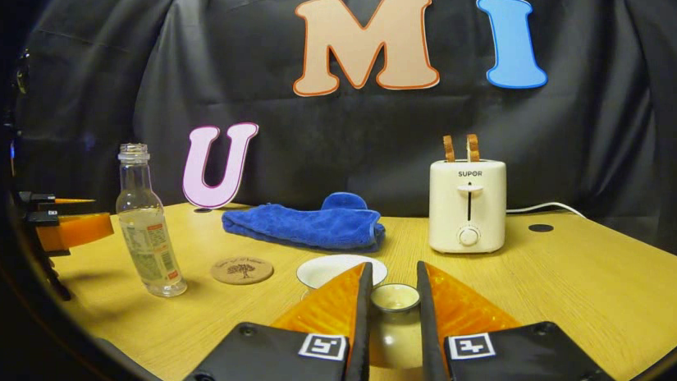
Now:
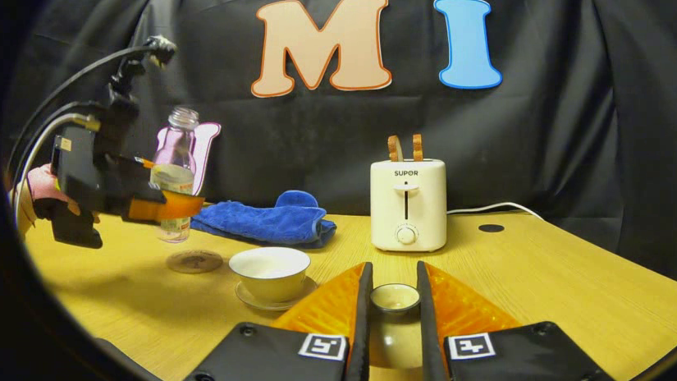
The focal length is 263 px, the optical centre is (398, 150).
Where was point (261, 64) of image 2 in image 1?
[303, 62]
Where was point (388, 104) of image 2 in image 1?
[436, 104]
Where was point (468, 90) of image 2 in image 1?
[516, 90]
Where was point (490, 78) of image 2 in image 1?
[536, 77]
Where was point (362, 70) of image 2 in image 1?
[409, 68]
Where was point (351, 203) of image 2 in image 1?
[395, 204]
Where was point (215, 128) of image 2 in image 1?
[252, 128]
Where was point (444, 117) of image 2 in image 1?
[493, 117]
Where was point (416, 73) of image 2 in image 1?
[463, 72]
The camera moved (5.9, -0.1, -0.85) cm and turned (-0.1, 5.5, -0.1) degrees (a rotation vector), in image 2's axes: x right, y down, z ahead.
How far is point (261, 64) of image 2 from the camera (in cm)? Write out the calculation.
Same point in image 1: (303, 62)
Lens distortion: too large to triangulate
Depth ≈ 63.9 cm
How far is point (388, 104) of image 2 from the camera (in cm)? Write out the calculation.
Same point in image 1: (436, 104)
Lens distortion: too large to triangulate
Depth ≈ 65.5 cm
